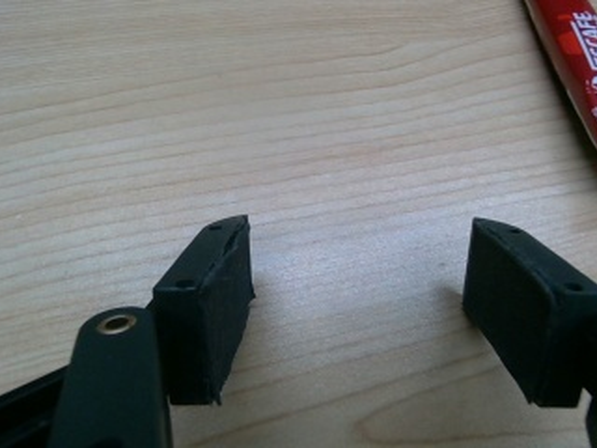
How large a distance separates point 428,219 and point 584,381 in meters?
0.063

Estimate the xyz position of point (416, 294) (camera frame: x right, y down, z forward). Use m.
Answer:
(0.032, 0.019, 0.109)

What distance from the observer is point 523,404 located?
94 millimetres

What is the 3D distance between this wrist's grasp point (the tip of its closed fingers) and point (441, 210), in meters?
0.031

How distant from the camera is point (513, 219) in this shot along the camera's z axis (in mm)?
119

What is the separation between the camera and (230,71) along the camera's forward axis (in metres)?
0.155

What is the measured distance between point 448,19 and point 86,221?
0.524ft

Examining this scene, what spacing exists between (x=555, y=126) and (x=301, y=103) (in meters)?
0.090

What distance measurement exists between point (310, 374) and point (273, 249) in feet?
0.118

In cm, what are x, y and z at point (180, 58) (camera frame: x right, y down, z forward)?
(-4.6, -6.4, 16.0)

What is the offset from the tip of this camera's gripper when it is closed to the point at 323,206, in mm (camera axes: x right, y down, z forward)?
(-8, -13, 11)

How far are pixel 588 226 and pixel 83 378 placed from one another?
133 millimetres

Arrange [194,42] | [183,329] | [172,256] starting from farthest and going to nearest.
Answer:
[194,42] > [172,256] > [183,329]

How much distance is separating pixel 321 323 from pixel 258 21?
0.428 ft

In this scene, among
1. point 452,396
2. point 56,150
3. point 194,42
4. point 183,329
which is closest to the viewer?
point 183,329

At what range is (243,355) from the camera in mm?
103

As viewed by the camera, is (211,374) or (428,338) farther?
(428,338)

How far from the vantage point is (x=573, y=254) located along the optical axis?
112 millimetres

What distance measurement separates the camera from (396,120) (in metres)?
0.140

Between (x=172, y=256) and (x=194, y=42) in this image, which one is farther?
(x=194, y=42)

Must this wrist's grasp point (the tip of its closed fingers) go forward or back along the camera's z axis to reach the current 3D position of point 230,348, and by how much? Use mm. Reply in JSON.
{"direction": "back", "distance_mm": 32}

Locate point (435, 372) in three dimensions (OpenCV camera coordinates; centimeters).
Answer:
(3.4, 3.7, 9.9)

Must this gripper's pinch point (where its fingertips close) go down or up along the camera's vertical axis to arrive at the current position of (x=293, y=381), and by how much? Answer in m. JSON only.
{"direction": "down", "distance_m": 0.031}

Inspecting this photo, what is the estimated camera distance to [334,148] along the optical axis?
0.443 feet

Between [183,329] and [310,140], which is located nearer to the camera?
[183,329]

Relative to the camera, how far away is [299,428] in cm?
9.4

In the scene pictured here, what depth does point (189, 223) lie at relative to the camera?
12.3 centimetres
